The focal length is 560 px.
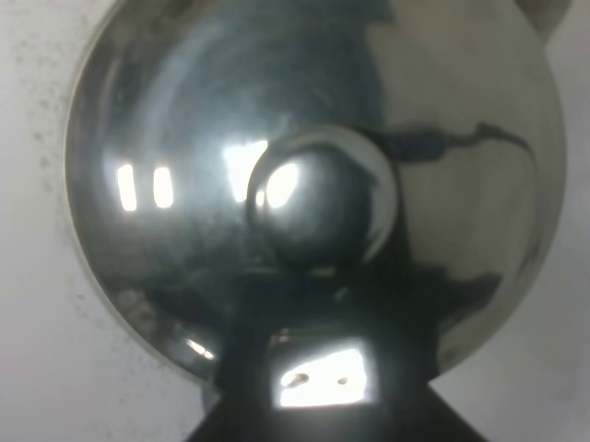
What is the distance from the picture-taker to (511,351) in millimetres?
276

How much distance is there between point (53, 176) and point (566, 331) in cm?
24.4

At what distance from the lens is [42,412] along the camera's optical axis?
239 mm

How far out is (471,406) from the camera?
281 mm

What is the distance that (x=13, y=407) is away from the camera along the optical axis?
0.773 ft

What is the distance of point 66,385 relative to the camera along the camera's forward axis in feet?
0.78

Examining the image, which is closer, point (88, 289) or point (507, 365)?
point (88, 289)

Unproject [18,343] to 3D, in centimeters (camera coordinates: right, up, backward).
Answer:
(-11.2, -4.9, -22.8)

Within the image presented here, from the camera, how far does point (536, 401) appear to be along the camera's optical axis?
0.29 m

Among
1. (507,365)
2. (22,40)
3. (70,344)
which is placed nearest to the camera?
(22,40)

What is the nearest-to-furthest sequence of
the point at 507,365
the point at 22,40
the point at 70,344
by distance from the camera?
the point at 22,40, the point at 70,344, the point at 507,365

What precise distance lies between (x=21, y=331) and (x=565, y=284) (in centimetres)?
24.2

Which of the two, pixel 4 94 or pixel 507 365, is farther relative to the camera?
pixel 507 365

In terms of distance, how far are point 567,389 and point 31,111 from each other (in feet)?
0.91

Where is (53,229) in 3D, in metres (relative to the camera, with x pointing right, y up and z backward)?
(-0.094, -0.003, -0.218)

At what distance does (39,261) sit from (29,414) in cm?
6.9

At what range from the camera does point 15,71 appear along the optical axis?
200mm

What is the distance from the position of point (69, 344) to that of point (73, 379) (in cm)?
1.6

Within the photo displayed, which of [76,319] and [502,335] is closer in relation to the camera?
[76,319]

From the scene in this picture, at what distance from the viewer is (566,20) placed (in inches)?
9.22

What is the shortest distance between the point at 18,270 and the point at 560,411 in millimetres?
266

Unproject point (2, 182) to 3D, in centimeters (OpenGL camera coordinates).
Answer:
(-10.9, 1.5, -21.0)

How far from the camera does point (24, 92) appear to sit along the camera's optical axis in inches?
7.96
